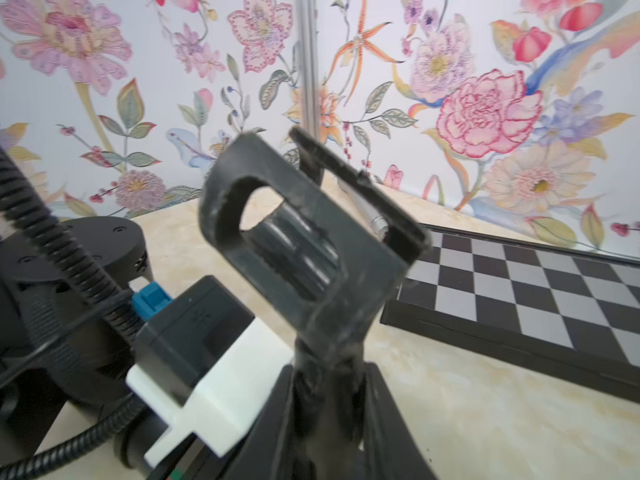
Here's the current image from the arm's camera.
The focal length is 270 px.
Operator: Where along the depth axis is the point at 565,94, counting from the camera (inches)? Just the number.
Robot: 13.7
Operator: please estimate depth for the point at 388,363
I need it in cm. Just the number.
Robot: 26.0
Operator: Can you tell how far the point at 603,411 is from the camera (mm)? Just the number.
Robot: 218
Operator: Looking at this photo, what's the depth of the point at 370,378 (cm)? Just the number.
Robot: 8.2
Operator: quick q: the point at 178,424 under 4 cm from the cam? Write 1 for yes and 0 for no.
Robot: 0
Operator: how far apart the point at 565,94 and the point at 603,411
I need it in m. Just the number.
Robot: 0.356
